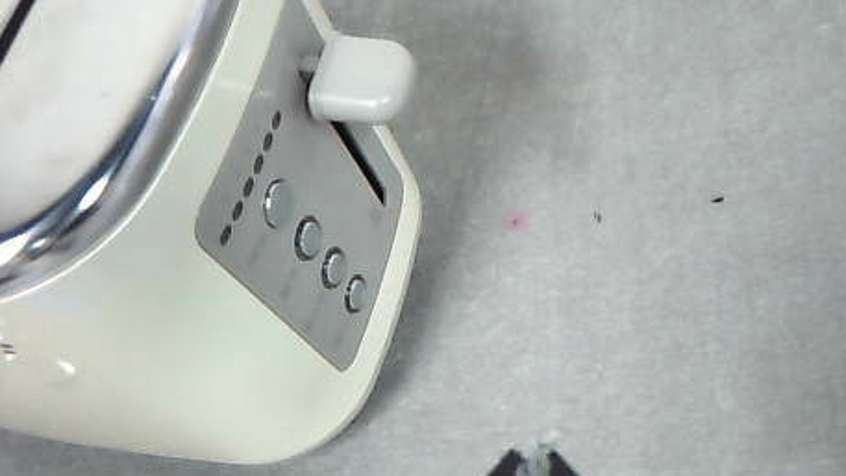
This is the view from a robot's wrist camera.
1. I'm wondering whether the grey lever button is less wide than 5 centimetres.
yes
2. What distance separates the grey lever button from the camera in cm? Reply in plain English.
The camera is separated from the grey lever button by 24.5 centimetres.
